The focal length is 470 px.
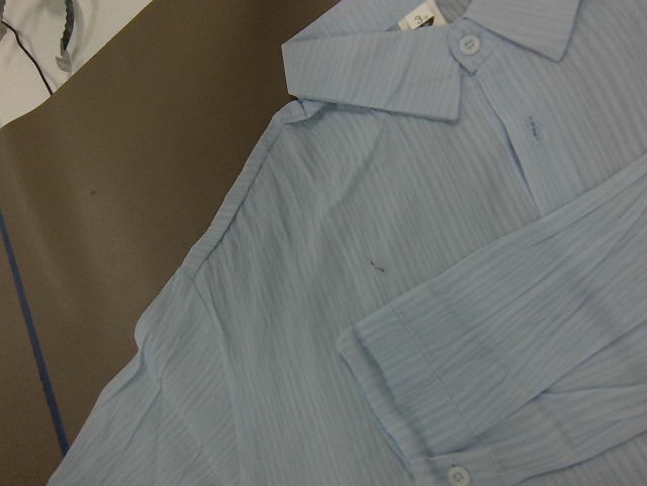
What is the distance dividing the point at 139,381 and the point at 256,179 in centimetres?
18.7

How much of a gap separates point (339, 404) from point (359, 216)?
0.404 feet

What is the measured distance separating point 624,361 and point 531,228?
0.083 meters

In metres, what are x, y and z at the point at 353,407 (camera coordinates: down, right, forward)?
(0.106, 0.018, 0.299)

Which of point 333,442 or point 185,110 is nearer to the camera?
point 333,442

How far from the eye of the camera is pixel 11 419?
0.429 meters

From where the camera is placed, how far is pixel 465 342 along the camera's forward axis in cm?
27.4

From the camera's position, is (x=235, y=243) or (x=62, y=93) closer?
(x=235, y=243)

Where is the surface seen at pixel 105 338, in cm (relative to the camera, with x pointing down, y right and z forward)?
(8.1, -18.4, 39.2)

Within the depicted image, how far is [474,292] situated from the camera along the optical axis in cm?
27.6

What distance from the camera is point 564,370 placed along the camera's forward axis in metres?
0.252

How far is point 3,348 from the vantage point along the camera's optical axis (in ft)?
1.451

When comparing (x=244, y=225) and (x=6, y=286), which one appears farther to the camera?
(x=6, y=286)

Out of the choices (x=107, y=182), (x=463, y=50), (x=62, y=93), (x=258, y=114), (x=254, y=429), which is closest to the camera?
(x=463, y=50)

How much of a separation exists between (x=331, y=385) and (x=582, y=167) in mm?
200

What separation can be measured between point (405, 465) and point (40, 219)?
38.3 centimetres

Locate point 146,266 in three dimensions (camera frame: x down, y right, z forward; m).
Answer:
(0.021, -0.145, 0.381)

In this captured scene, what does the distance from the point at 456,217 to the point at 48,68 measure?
0.591 m

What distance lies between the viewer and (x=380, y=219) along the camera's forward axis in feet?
0.997

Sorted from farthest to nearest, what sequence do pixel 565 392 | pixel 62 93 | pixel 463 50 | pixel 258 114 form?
pixel 62 93 > pixel 258 114 > pixel 463 50 > pixel 565 392

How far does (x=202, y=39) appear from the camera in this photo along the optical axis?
37.6cm

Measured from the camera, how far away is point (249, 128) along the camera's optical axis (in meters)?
0.352

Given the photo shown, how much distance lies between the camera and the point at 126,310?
1.263 ft
